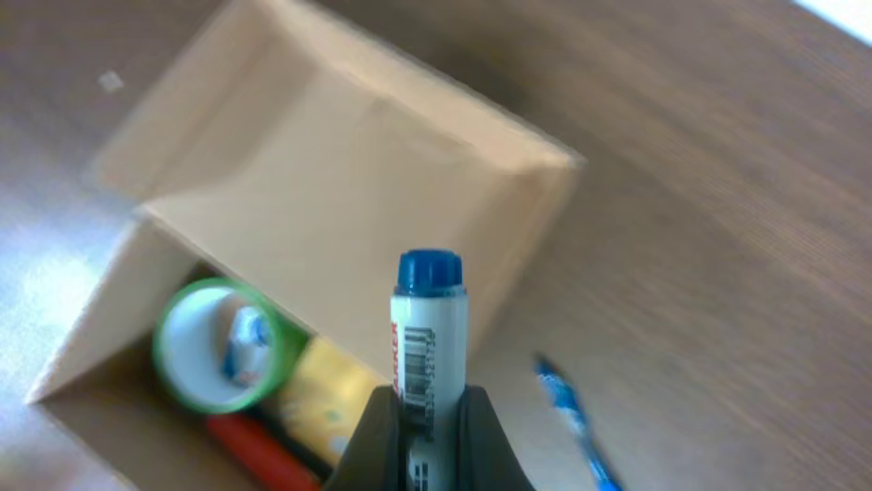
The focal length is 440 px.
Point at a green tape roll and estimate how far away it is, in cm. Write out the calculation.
Position in the image: (192, 329)
Opposite edges: (169, 304), (269, 390)
Span in pixels = √((269 - 169)² + (390 - 304)²) = 132 px
Physical span ≈ 9.0 cm
Depth = focal length × physical span / span in pixels = 440 × 9.0 / 132 = 30.0 cm
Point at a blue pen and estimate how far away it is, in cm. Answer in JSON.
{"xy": [562, 393], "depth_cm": 30.3}
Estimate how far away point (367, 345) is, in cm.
22.7
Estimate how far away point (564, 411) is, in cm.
30.2
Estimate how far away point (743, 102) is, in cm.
29.6
